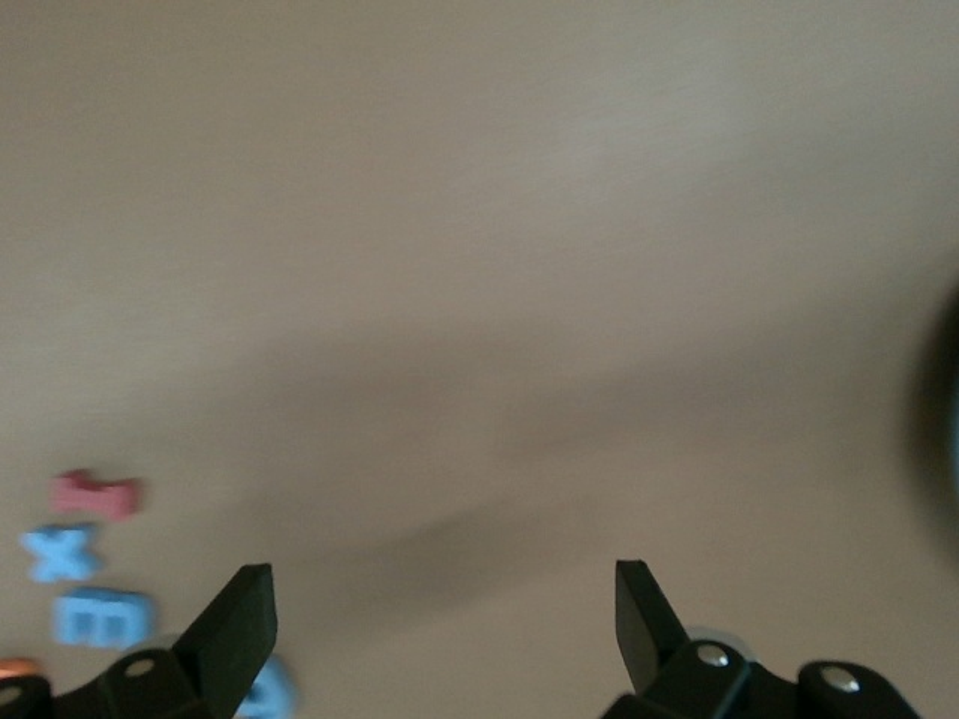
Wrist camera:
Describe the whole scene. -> A plain beige surface fills most of the view, with soft shadows across it. A few small colored pieces, including blue letter shapes and a pinkish-red piece, lie at the lower left. Two black gripper jaws reach in from the bottom, and a dark shape with a hint of blue is cut off at the right edge.
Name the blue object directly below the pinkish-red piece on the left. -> A blue letter X
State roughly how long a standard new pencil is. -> A standard new pencil is about 19 centimeters long, or roughly 7.5 inches.
Looking at the picture, what's the actual width of the blue letters at column 101, row 614? Round it. -> 0.03m
what depth is the blue letters at column 101, row 614 at
Round it. -> 0.26m
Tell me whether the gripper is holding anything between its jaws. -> No, there is nothing held between the jaws.
